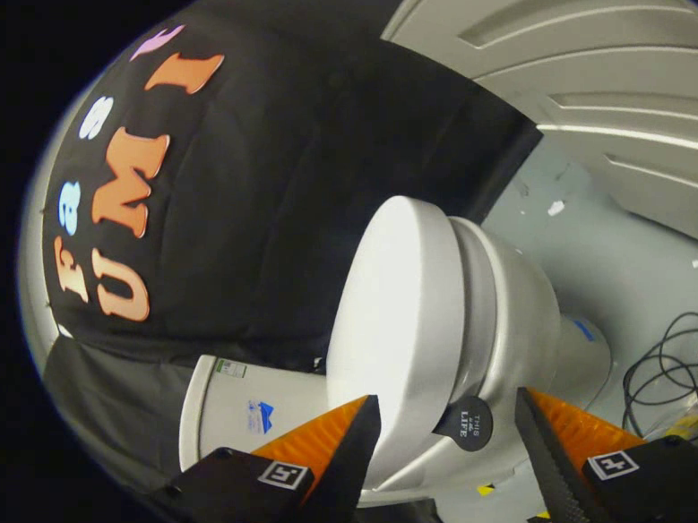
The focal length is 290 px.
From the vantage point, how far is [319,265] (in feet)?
3.38

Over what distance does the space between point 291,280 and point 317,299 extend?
5.31 inches

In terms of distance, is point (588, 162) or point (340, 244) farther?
point (340, 244)

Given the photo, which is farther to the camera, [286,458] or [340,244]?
[340,244]

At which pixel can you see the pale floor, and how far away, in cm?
[633, 261], 29.9 cm

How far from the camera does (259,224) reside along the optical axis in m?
0.94

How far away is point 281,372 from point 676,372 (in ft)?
2.40

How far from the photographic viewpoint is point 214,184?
0.86 meters

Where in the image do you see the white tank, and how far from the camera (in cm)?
(229, 405), 48.8 cm

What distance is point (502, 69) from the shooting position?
0.626ft

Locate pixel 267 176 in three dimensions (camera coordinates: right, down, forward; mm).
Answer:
(-271, -297, 866)

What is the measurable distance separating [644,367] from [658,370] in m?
0.02

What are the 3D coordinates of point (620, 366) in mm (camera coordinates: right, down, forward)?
(376, 175, 258)

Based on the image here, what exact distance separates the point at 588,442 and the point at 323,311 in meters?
1.11

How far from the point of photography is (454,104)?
762mm

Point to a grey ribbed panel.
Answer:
[651,109]

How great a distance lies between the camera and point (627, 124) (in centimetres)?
13.3

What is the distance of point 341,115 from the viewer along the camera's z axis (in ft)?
2.59

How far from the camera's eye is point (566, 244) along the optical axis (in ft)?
1.51

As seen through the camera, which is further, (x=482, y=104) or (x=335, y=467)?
(x=482, y=104)
